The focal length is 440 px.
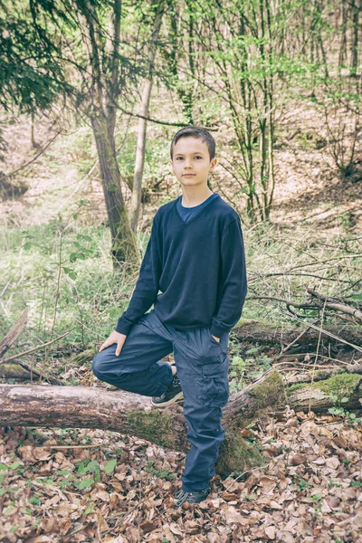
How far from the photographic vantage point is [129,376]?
2.85 m

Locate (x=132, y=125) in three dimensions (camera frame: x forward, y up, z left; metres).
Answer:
(10.80, 3.58, 1.19)

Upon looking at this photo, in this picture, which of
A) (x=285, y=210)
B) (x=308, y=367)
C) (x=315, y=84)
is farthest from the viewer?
(x=285, y=210)

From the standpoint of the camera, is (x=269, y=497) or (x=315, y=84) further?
(x=315, y=84)

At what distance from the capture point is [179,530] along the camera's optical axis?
2.62 m

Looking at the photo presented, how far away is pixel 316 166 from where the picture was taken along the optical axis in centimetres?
1133

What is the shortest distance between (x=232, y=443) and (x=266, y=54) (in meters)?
7.11

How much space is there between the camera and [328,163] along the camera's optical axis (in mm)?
11250

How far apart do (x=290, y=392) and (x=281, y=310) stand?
1.28 meters

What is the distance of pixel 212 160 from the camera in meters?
2.67

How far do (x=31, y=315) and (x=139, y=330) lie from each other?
11.9 feet

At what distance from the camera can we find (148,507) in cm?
276

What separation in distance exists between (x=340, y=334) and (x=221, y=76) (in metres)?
6.53

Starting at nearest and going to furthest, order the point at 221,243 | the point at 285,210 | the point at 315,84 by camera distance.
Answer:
the point at 221,243
the point at 315,84
the point at 285,210

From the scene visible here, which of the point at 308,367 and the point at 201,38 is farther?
the point at 201,38

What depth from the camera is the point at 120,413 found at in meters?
3.05

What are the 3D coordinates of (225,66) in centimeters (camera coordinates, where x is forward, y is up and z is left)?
(887, 412, -90)

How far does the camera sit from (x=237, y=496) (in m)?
2.85

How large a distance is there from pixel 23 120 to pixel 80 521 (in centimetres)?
1292

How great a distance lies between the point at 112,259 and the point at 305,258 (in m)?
2.97

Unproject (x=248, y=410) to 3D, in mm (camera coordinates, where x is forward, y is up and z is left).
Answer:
(3160, -996, -483)

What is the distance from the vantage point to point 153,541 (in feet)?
8.27

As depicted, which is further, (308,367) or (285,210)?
(285,210)
